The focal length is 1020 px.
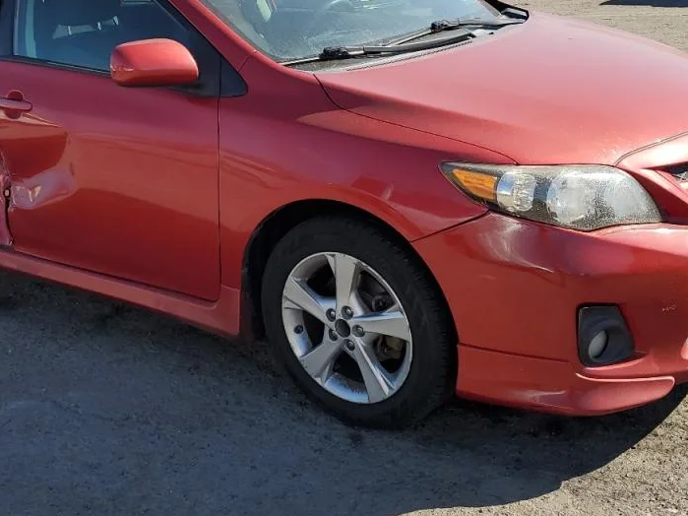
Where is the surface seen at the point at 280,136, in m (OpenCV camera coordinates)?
(-0.21, -0.40, 3.36)

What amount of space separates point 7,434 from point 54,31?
1639 mm

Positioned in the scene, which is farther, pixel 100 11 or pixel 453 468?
pixel 100 11

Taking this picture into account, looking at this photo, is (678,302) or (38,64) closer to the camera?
(678,302)

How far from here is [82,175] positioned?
3.93 meters

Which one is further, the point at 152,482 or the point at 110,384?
the point at 110,384

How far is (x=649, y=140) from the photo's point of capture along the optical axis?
318cm

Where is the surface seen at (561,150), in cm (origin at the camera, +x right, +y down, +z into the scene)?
(64, -32, 305)

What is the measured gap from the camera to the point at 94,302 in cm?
480

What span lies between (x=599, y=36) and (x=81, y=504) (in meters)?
2.69

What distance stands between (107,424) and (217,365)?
0.56m

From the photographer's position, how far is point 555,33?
4.16 meters

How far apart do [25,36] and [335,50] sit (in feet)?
4.65

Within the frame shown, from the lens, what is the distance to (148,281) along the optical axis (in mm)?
3896

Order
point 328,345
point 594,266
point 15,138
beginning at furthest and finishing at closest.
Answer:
point 15,138
point 328,345
point 594,266

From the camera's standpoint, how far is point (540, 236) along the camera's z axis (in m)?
2.96

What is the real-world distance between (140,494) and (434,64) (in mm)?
1764

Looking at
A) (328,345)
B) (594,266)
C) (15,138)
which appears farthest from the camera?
(15,138)

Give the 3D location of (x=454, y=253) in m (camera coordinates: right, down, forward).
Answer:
(0.33, -0.02, 3.07)

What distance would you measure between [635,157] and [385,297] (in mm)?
898

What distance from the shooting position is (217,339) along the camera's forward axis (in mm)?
4338

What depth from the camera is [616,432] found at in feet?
11.3

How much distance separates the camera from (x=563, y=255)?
2948mm
